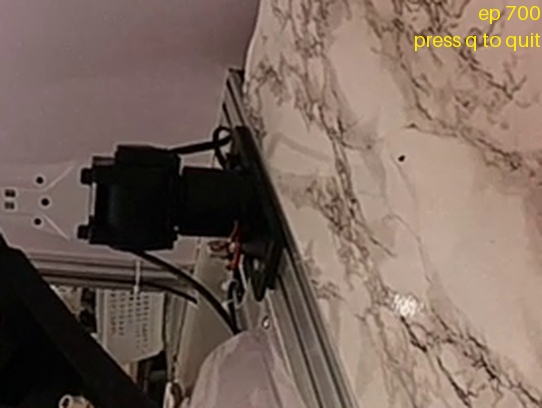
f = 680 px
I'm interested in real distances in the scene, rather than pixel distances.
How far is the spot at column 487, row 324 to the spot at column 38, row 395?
Estimated: 16.5cm.
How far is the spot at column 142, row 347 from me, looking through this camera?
Looks like 118.2cm.
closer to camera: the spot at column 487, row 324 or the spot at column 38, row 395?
Looks like the spot at column 38, row 395.
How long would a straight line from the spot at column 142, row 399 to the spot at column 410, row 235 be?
Roughly 18.5cm.
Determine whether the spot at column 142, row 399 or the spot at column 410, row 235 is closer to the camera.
the spot at column 142, row 399
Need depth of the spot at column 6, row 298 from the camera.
It's roughly 18.6cm from the lens.
